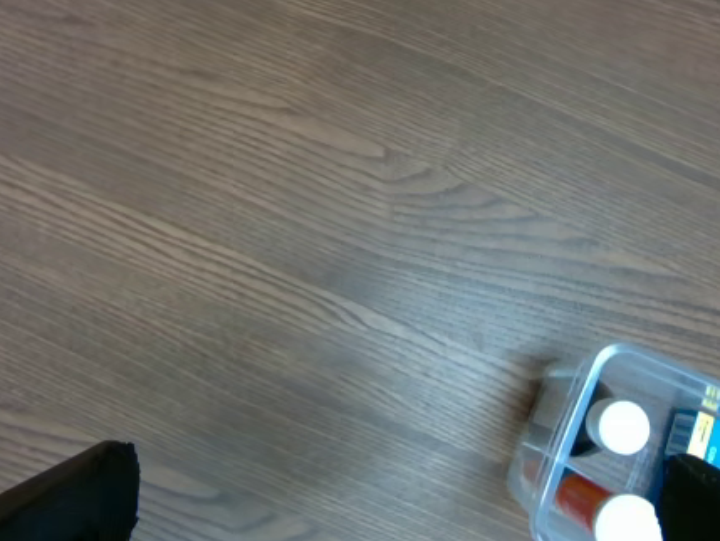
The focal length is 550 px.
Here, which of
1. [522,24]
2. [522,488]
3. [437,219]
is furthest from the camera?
[522,24]

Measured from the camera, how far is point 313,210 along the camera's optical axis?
42.6 cm

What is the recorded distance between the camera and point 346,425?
1.320 ft

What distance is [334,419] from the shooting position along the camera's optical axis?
40.3cm

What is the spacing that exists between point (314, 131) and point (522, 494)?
1.036ft

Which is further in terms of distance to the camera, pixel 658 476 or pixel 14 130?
pixel 14 130

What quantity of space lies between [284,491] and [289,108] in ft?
0.95

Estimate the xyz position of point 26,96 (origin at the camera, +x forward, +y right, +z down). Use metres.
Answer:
(0.435, -0.255, -0.133)

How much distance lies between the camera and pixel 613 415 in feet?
0.97

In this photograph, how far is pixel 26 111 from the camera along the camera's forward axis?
43.3 centimetres

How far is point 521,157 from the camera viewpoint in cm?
43.8

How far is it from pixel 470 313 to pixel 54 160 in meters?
0.34

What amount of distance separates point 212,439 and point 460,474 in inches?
7.24

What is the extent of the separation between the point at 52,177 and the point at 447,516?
38.9cm

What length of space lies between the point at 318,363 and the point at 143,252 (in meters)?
0.15

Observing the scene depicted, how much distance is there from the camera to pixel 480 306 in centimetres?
41.8

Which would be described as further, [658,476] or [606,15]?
[606,15]

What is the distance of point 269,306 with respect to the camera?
41.4cm

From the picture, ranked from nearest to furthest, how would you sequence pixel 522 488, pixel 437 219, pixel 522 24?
pixel 522 488, pixel 437 219, pixel 522 24

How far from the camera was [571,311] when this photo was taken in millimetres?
420

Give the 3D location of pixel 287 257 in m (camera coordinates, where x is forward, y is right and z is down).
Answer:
(0.420, -0.054, -0.009)

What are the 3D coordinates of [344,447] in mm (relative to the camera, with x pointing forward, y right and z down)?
(400, -10, 130)

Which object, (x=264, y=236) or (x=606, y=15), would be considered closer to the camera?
(x=264, y=236)
